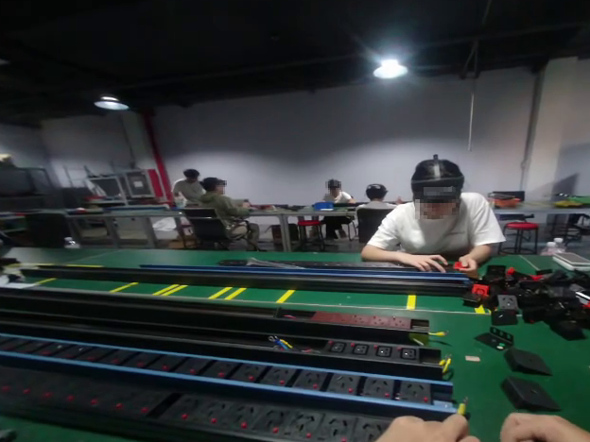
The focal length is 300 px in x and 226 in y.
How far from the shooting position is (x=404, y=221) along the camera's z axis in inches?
47.88

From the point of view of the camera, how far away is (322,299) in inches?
33.53

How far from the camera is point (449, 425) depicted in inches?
10.15

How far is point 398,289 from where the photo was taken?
0.81 metres

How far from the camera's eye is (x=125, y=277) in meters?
1.28

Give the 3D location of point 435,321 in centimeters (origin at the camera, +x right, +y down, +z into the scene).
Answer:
(33.5, 32.0, 62.2)

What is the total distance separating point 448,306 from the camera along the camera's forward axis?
2.258 ft

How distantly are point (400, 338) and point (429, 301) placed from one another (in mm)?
277

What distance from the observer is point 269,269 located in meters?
1.08

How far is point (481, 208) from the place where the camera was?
106.8 centimetres

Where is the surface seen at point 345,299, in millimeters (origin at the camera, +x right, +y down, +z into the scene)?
(148, 304, 824)

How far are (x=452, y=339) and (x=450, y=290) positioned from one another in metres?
0.25

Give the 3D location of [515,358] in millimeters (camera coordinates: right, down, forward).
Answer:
(390, 323, 423)

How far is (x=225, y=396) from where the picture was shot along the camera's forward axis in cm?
41.0
